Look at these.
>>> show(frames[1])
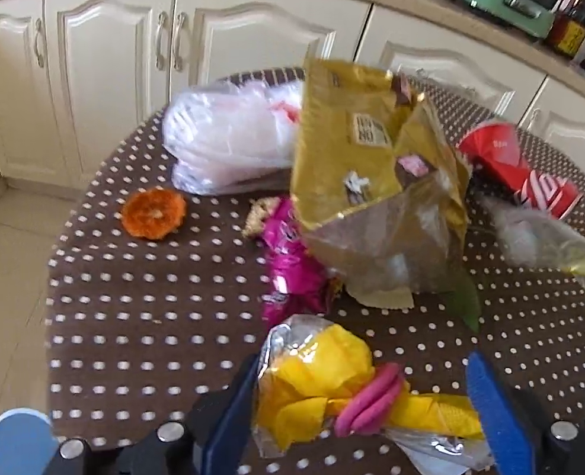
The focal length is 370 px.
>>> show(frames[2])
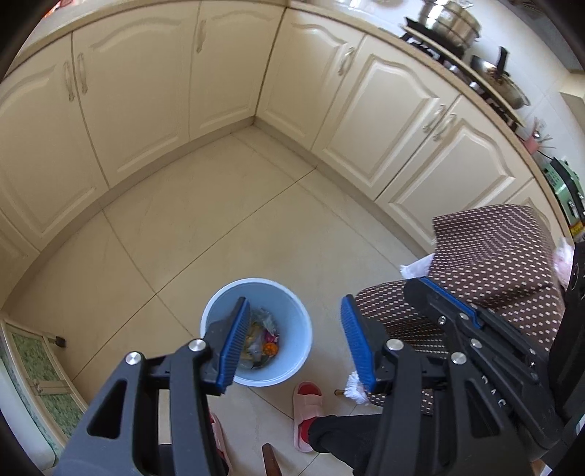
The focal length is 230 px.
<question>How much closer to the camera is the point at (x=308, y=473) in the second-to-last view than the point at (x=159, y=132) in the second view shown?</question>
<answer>0.584 m</answer>
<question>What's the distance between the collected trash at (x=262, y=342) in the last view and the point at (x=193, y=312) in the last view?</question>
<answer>0.246 m</answer>
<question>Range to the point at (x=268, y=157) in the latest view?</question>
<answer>1.093 m</answer>
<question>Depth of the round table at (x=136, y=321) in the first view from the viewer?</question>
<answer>0.159 m</answer>
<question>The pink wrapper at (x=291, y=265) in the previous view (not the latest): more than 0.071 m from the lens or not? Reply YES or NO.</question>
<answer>YES</answer>
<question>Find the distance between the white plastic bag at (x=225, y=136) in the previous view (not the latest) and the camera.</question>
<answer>0.193 m</answer>
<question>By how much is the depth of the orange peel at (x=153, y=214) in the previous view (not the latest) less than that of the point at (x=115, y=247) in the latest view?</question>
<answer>0.460 m</answer>
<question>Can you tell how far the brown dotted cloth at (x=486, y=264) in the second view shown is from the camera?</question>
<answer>0.254 m</answer>
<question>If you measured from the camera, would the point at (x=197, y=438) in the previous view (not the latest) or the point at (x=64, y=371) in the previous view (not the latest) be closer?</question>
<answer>the point at (x=197, y=438) in the previous view (not the latest)</answer>
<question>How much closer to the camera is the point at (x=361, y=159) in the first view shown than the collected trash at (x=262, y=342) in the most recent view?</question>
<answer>0.473 m</answer>
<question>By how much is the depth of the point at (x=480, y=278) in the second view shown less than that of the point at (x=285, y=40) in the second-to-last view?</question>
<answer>0.424 m</answer>
